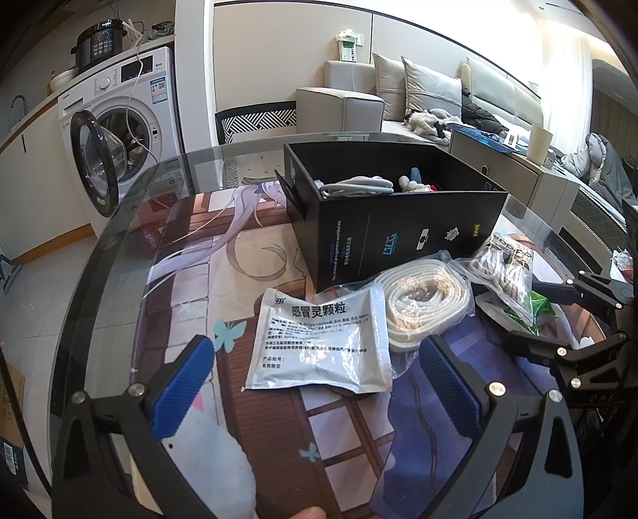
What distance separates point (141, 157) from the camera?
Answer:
Roughly 79.3 cm from the viewpoint.
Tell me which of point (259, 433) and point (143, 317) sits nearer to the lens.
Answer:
That would be point (259, 433).
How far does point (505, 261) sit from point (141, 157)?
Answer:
Around 121.9 cm, point to point.
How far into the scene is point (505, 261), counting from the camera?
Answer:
It's about 16.7 cm away.
